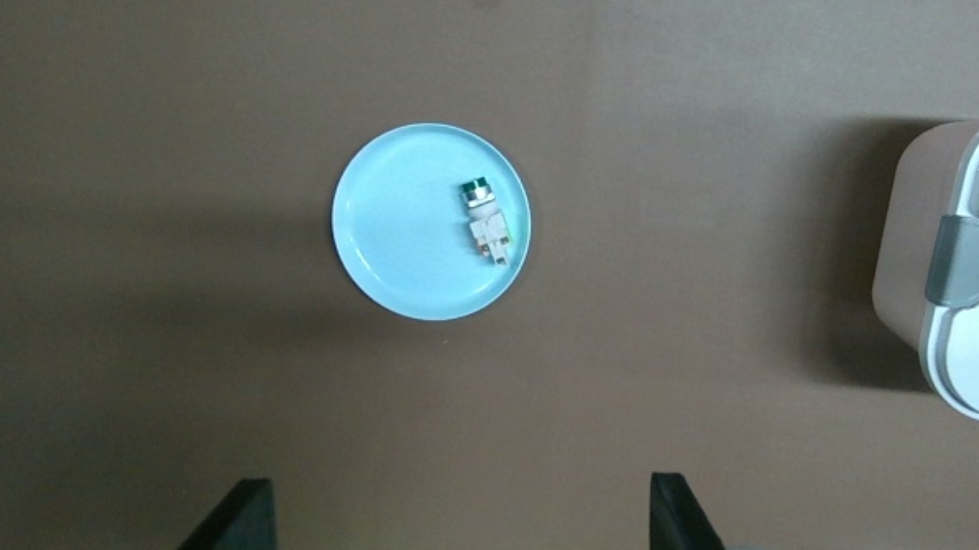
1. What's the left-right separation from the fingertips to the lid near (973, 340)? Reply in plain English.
To line the gripper up with the lid near (973, 340), it needs to move 341 millimeters right.
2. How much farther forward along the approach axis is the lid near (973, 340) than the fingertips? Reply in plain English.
The fingertips would draw level with the lid near (973, 340) after a forward move of 282 millimeters.
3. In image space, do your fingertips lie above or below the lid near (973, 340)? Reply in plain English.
The fingertips appear below the lid near (973, 340) in the image.
